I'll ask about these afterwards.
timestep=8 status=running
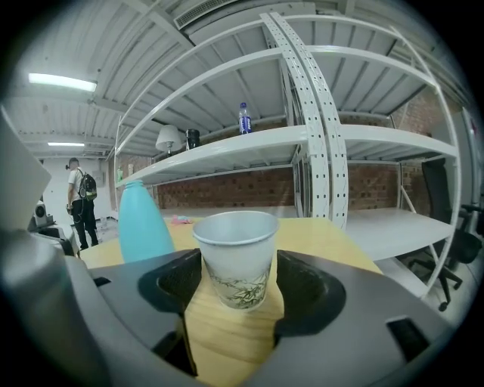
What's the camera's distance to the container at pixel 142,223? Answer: 12 cm
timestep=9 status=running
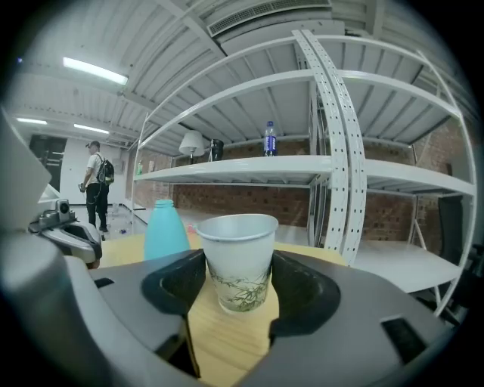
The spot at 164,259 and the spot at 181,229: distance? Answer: 10 cm
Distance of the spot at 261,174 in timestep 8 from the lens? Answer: 100 cm
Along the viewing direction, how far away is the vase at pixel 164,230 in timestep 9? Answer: 14 cm
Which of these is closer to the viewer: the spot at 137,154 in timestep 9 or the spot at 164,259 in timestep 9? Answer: the spot at 164,259 in timestep 9
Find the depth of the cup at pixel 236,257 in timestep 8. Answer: 6 cm
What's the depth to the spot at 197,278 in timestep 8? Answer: 8 cm
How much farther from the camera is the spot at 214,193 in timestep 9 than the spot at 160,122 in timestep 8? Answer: 61 cm
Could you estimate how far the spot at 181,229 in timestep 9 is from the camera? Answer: 16 cm
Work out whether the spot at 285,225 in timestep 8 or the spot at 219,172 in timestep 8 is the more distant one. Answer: the spot at 219,172 in timestep 8
